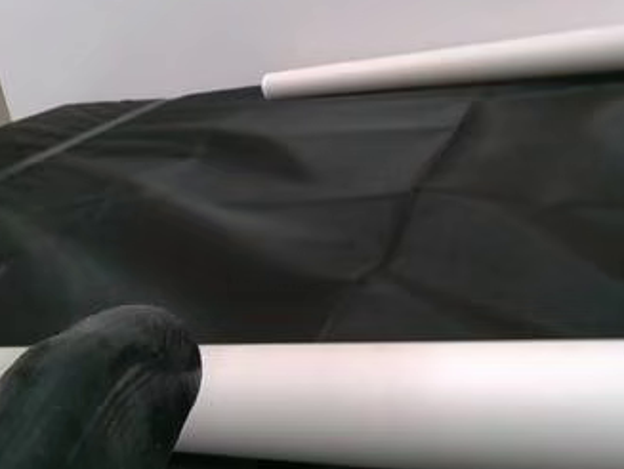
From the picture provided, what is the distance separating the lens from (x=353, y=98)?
59.8cm

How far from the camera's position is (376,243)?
0.990 ft

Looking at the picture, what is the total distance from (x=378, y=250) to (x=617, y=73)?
0.33 m

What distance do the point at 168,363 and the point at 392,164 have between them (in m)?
0.34

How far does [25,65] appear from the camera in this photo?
2.602 feet

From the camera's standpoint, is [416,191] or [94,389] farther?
[416,191]

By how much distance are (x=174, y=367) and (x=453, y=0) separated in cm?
57.2

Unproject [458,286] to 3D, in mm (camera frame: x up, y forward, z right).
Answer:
(-18, 254, 49)

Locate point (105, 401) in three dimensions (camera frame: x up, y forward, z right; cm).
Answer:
(-1.6, 7.5, -2.0)

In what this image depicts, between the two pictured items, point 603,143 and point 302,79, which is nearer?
point 603,143

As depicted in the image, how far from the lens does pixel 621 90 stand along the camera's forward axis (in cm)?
49.9

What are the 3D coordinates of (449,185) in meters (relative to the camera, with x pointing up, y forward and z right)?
(0.023, 0.365, 0.066)

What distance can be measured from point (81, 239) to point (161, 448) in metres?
0.29

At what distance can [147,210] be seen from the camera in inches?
15.57

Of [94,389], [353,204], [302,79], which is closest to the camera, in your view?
[94,389]

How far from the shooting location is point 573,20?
22.92 inches

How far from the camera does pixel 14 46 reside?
79.1 cm

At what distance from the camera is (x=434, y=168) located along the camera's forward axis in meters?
0.40

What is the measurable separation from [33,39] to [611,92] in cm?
56.0

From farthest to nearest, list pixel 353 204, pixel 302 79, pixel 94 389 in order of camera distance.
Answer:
pixel 302 79
pixel 353 204
pixel 94 389

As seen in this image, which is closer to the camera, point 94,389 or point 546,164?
point 94,389

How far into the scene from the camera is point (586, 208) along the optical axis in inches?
12.26

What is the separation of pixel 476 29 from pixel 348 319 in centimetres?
43.4
